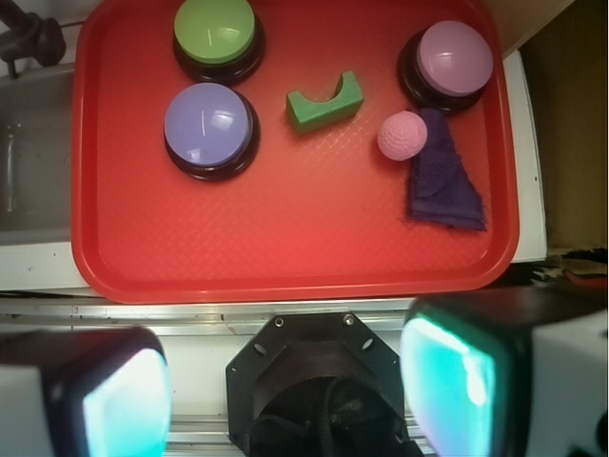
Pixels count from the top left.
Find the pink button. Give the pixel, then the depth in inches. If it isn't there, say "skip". <452, 58>, 10 inches
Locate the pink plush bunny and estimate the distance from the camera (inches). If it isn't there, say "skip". skip
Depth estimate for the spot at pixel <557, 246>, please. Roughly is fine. 12 inches
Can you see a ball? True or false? true
